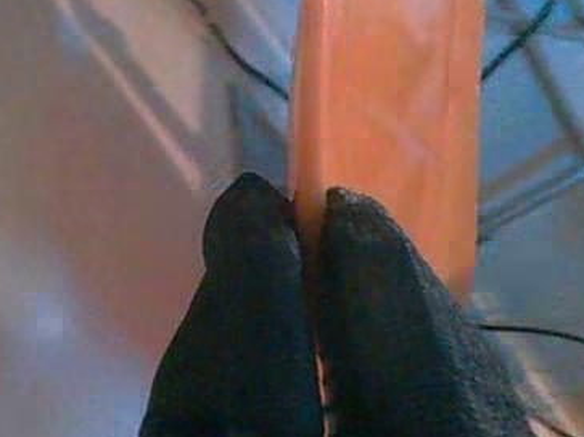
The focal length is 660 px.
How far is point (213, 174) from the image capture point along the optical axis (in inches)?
13.48

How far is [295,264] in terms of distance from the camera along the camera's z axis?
0.253ft

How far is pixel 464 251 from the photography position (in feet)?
0.700

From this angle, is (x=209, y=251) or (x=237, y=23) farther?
(x=237, y=23)

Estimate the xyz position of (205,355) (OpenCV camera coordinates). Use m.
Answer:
(-0.009, 0.014, 0.066)

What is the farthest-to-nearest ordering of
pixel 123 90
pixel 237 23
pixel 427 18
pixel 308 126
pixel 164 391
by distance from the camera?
pixel 237 23
pixel 123 90
pixel 427 18
pixel 308 126
pixel 164 391

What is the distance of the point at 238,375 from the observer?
0.064 metres

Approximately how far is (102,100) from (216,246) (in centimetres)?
21.4

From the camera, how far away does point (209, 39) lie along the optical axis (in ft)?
1.508

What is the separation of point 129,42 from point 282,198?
0.903 feet

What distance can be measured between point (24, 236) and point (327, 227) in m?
0.124

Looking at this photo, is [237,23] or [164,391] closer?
[164,391]

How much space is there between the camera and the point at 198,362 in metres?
0.066

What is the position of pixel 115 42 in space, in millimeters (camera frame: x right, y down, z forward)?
(-90, -89, 319)

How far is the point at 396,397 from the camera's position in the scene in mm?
65

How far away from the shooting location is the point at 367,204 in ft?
0.282
